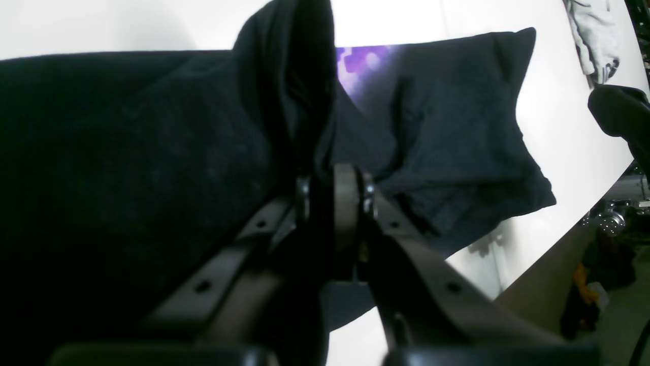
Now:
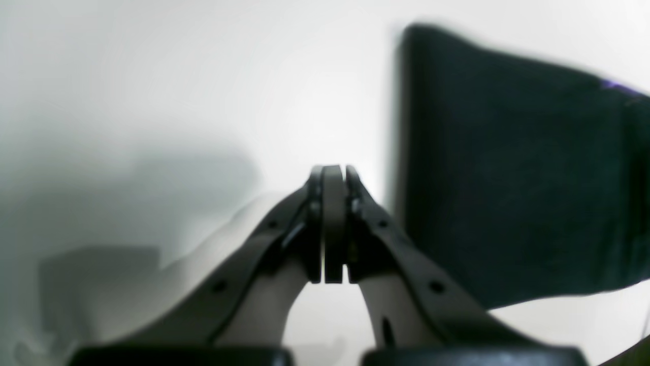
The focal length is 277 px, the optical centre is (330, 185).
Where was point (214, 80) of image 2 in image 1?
out of view
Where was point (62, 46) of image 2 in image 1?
out of view
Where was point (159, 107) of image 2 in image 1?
out of view
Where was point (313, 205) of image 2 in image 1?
on the gripper
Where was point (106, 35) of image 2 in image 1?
out of view
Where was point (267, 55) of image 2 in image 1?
out of view
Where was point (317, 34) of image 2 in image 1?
out of view
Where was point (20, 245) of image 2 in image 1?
out of view
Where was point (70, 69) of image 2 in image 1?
out of view
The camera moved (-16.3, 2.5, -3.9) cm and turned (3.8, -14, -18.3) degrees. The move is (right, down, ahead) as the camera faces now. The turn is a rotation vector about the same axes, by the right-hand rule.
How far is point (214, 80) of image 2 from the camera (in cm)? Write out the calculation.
Same point in image 1: out of view, so can't triangulate
Estimated depth ≈ 14.7 cm
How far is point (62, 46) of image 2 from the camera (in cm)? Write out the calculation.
Same point in image 1: out of view, so can't triangulate
Estimated depth ≈ 13.0 cm
